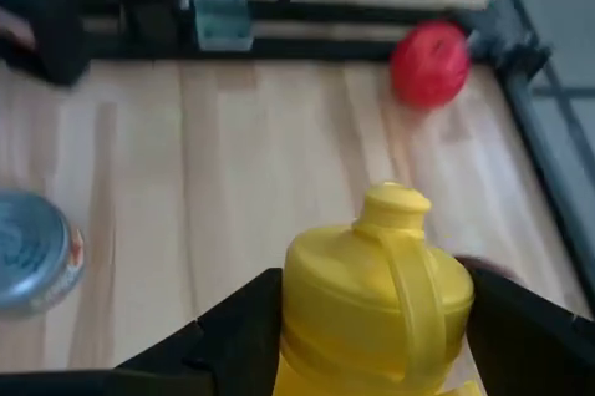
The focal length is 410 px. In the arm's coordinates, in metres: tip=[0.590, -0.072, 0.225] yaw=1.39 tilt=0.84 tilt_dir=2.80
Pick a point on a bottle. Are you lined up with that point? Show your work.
Bottle: at (376, 299)
Going straight down, the gripper lands at: (382, 290)
Gap right in the picture ≈ -0.009 m
Gap up in the picture ≈ -0.009 m
Picture right, in the arm's axes = (cos(yaw), sin(yaw)) = (cos(1.39), sin(1.39)) = (0.180, 0.984)
Picture up, in the arm's axes = (-sin(yaw), cos(yaw)) = (-0.984, 0.180)
Move = gap right · picture right + gap up · picture up = -0.009 · (0.180, 0.984) + (-0.009) · (-0.984, 0.180) = (0.007, -0.010) m
Target = tip + move = (0.590, -0.072) + (0.007, -0.010) = (0.597, -0.082) m
Distance to move = √(0.007² + (-0.010)²) = 0.012 m
Lined up (within 0.02 m)? 0.012 < 0.02, so yes
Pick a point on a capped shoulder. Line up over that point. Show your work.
Capped shoulder: at (392, 212)
Going straight down, the gripper lands at: (382, 290)
Gap right in the picture ≈ -0.004 m
Gap up in the picture ≈ 0.011 m
Picture right, in the arm's axes = (cos(yaw), sin(yaw)) = (cos(1.39), sin(1.39)) = (0.180, 0.984)
Picture up, in the arm's axes = (-sin(yaw), cos(yaw)) = (-0.984, 0.180)
Move = gap right · picture right + gap up · picture up = -0.004 · (0.180, 0.984) + 0.011 · (-0.984, 0.180) = (-0.012, -0.002) m
Target = tip + move = (0.590, -0.072) + (-0.012, -0.002) = (0.578, -0.074) m
Distance to move = √((-0.012)² + (-0.002)²) = 0.012 m
Lined up to begin with (within 0.02 m)? 0.012 < 0.02, so yes
